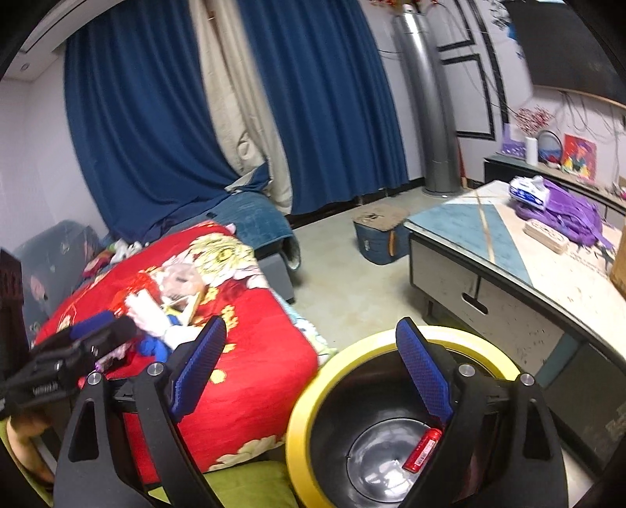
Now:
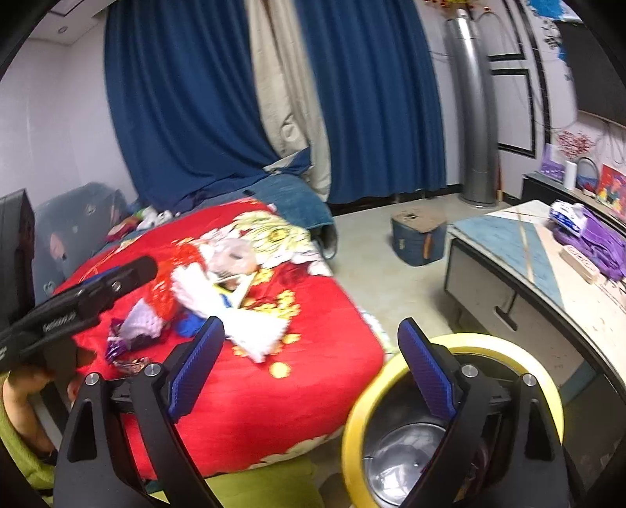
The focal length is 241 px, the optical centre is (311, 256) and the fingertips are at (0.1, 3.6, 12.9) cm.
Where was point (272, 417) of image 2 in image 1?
[216, 419]
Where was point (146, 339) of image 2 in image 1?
[114, 361]
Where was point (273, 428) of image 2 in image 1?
[219, 430]
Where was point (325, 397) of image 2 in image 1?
[259, 399]
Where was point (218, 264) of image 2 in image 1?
[167, 288]
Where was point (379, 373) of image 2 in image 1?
[316, 374]
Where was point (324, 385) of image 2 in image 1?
[257, 387]
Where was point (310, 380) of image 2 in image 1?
[243, 384]
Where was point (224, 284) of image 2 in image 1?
[176, 306]
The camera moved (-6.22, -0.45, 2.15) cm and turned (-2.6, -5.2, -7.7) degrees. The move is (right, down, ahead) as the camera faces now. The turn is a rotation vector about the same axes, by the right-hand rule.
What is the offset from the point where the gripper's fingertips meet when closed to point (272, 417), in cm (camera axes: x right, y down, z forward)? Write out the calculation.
Same point in image 1: (216, 419)
Lens distortion: too large to triangulate
Depth ≈ 17.8 cm
Right of the camera ≈ -3.5 cm
Down from the camera ≈ 14.4 cm
Offset = (right, down, depth) - fingertips = (-3.5, 14.4, 17.8) - (0.1, 3.6, 12.9) = (-3.6, 10.8, 4.9) cm
Is that point where the fingertips would close? no
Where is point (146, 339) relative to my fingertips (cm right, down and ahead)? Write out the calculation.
Same point in image 1: (114, 361)
Lens distortion: too large to triangulate
Depth ≈ 23.4 cm
Right of the camera ≈ -20.5 cm
Down from the camera ≈ 10.3 cm
Offset = (right, down, depth) - fingertips = (-20.5, 10.3, 23.4) - (0.1, 3.6, 12.9) = (-20.6, 6.7, 10.5) cm
Is that point where the fingertips would close? no
